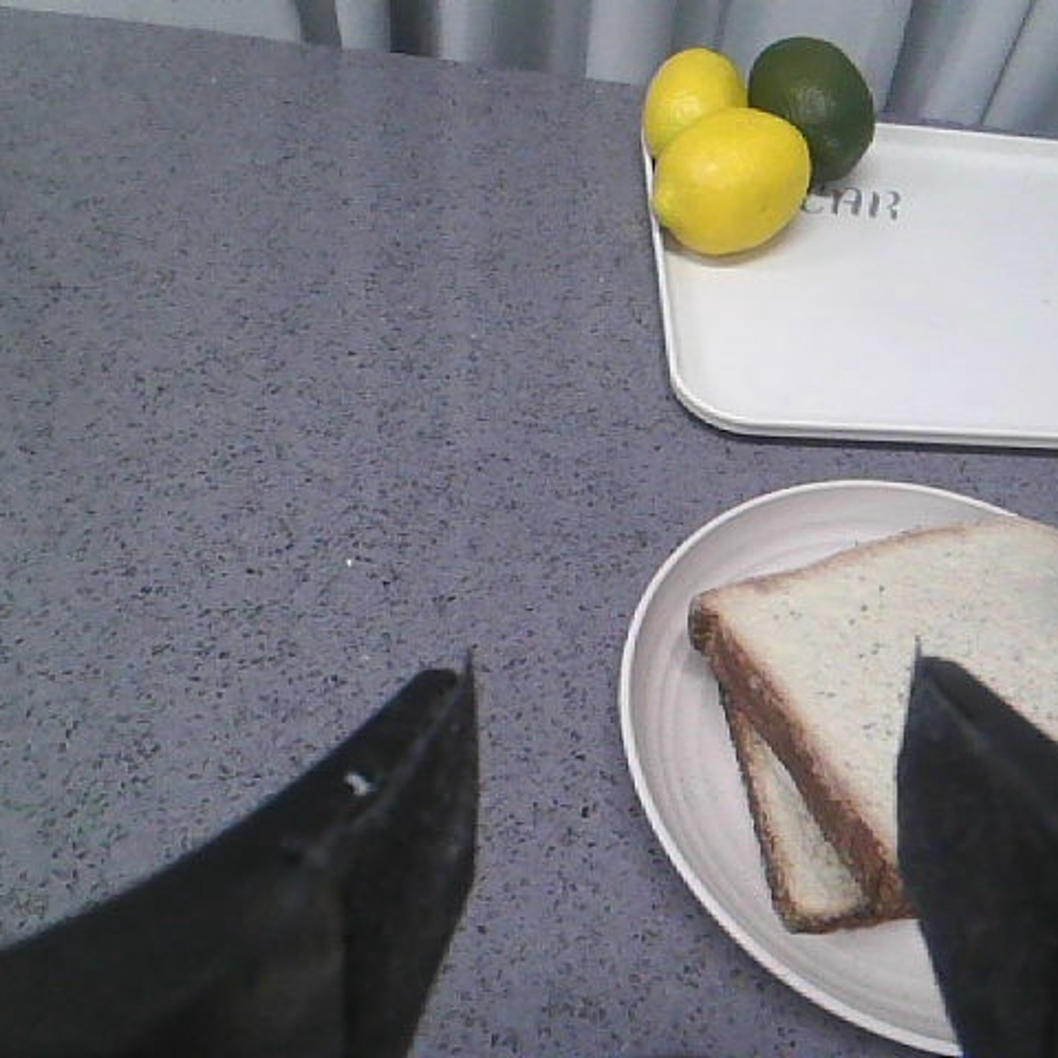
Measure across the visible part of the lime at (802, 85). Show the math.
Real span ≈ 7.5 cm
Edge pixels: (769, 46), (861, 153)
Apparent span = √((861 - 769)² + (153 - 46)²) = 141 px
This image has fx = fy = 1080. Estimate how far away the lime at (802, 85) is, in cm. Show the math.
Depth = focal length × real span / apparent span = 1080 × 7.5 / 141 = 57.4 cm
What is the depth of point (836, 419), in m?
0.46
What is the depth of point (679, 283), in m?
0.51
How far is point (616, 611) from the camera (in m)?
0.38
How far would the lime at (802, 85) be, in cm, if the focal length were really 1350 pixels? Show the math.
Depth = focal length × real span / apparent span = 1350 × 7.5 / 141 = 71.8 cm
